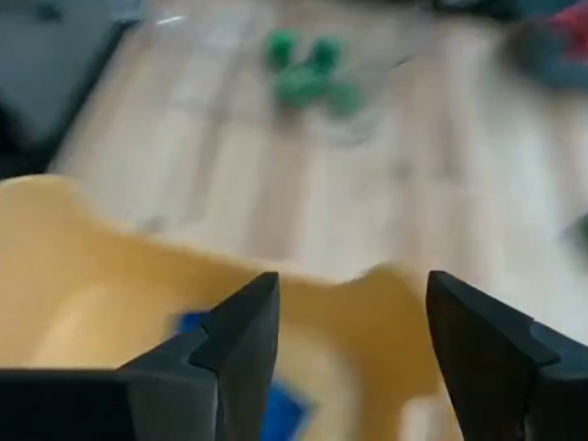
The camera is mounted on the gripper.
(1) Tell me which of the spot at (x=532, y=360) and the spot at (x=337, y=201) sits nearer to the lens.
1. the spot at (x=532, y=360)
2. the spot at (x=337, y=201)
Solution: 1
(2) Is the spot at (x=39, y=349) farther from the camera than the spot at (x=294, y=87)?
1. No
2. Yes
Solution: 1
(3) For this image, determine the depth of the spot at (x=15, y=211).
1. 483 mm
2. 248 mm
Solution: 2
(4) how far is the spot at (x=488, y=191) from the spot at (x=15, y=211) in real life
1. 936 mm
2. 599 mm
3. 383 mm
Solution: 3
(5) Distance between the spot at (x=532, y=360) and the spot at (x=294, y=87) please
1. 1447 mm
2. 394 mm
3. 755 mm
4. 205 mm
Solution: 2
